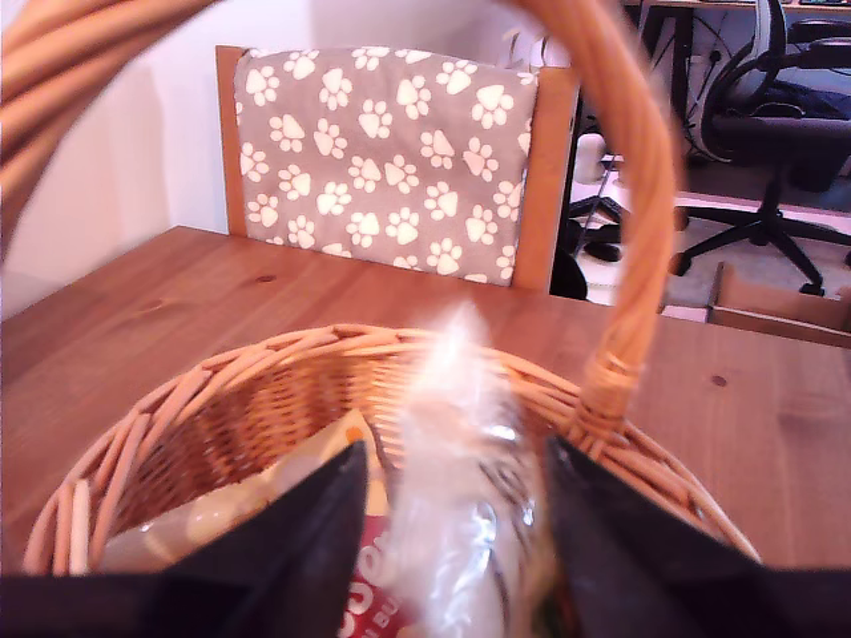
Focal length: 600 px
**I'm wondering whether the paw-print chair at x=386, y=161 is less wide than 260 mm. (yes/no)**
yes

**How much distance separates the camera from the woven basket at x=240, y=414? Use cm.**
Roughly 24.0 cm from the viewpoint.

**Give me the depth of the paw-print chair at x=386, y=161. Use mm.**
521 mm.

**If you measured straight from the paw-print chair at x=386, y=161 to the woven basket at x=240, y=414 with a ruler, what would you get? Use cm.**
They're about 33.4 cm apart.

